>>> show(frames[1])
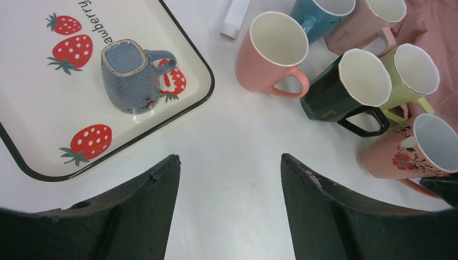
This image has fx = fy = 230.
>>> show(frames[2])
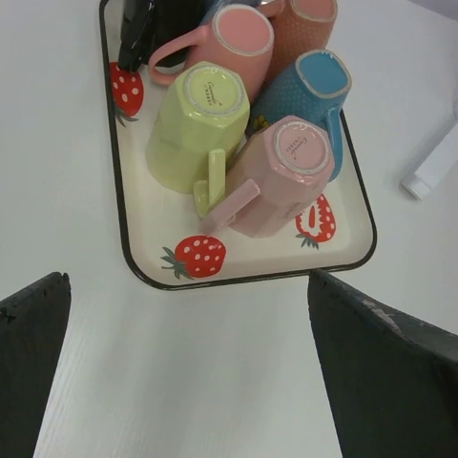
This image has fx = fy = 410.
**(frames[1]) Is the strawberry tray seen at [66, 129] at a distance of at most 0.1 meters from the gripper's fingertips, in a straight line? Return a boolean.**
false

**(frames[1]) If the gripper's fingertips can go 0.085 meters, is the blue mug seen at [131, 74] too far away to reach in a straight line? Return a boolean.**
true

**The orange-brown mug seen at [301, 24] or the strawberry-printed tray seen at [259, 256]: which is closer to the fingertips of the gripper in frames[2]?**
strawberry-printed tray

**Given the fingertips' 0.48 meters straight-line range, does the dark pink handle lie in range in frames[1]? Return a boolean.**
true

